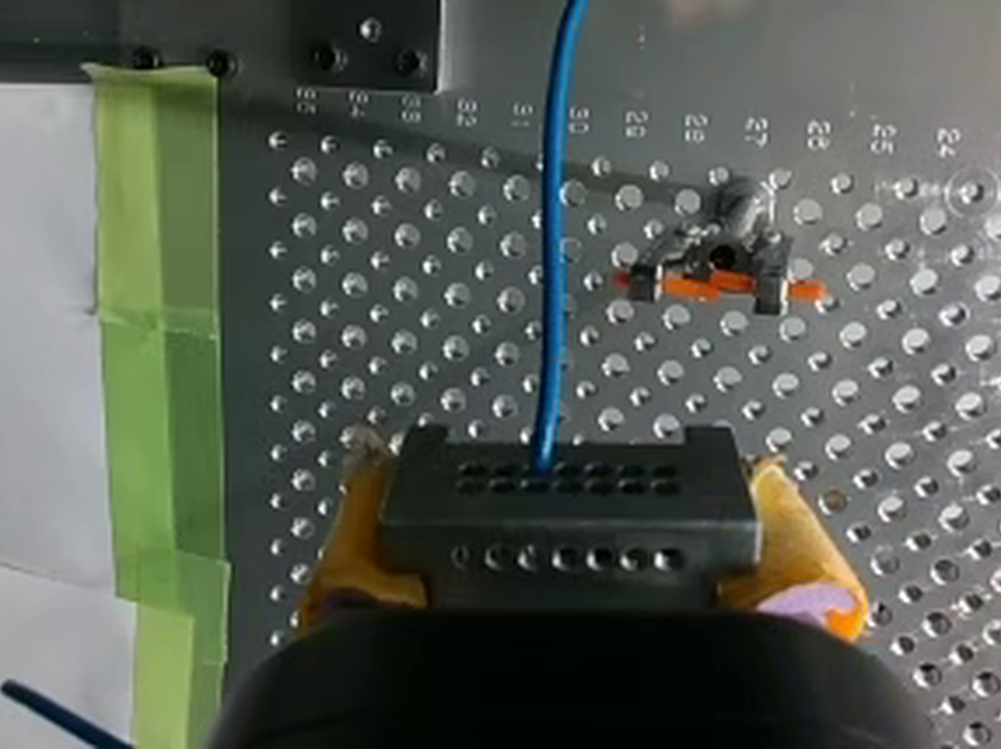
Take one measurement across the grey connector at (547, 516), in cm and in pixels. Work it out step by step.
Actual span ≈ 4.4 cm
Edge pixels: (383, 516), (754, 516)
Span in the image = 754 − 383 = 371 px
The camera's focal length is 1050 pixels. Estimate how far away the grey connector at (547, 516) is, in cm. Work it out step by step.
Depth = focal length × actual span / span in the image = 1050 × 4.4 / 371 = 12.5 cm
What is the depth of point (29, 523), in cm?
44.8
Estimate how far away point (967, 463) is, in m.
0.362
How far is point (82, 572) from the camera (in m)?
0.448
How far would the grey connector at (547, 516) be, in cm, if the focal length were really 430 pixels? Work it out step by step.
Depth = focal length × actual span / span in the image = 430 × 4.4 / 371 = 5.1 cm
